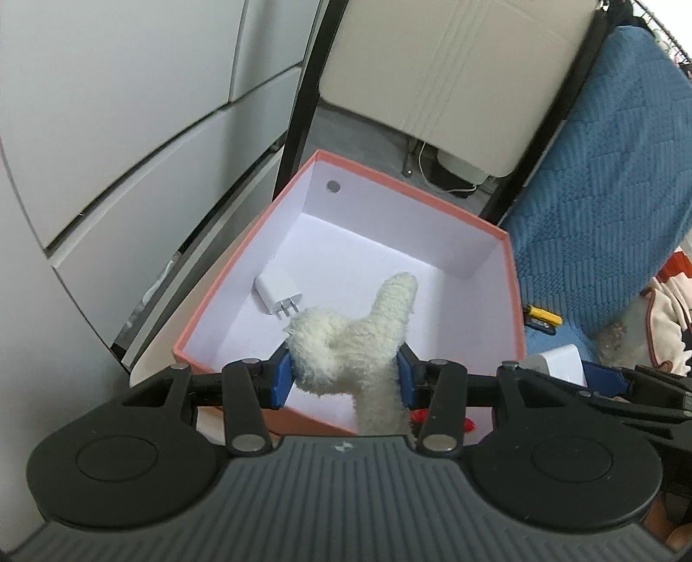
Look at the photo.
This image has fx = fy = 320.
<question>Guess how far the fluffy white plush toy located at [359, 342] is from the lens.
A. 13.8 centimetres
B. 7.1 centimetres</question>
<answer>A</answer>
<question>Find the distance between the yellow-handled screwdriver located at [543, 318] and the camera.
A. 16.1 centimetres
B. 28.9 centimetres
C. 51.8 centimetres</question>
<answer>C</answer>
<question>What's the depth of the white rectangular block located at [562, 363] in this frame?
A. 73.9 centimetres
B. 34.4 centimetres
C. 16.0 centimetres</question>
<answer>C</answer>
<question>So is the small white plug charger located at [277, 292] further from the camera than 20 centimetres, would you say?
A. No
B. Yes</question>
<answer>B</answer>
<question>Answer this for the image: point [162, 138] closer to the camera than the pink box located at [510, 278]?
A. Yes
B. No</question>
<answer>A</answer>
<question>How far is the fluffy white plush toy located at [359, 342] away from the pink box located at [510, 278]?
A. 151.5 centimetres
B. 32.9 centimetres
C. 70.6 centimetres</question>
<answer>B</answer>
